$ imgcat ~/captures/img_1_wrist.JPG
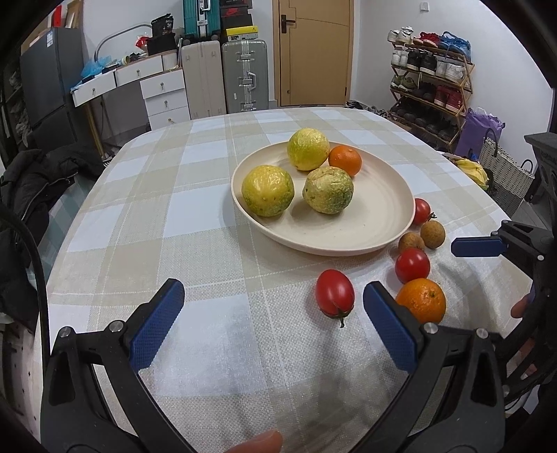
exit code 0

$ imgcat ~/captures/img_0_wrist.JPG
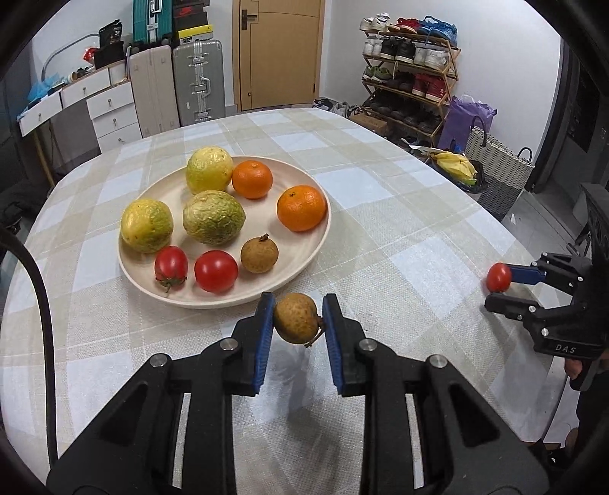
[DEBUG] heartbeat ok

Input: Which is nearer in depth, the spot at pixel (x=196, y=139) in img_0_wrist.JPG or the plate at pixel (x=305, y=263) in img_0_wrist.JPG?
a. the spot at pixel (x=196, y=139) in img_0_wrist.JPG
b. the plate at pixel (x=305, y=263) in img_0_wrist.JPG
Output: b
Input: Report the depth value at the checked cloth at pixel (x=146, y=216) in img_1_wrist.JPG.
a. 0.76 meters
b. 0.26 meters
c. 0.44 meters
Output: b
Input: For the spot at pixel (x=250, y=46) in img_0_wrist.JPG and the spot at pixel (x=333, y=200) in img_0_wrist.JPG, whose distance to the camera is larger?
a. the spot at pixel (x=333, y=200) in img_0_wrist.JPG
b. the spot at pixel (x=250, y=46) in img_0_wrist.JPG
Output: b
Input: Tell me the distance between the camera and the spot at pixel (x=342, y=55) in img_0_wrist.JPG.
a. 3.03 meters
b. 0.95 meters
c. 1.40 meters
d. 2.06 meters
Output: d
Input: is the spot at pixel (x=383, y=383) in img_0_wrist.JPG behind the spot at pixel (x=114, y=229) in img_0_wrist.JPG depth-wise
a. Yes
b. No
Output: b
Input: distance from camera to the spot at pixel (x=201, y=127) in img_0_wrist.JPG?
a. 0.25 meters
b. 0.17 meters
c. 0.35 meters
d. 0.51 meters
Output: d
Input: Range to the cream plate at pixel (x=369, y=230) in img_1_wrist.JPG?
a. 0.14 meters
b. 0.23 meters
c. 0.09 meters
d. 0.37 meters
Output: b
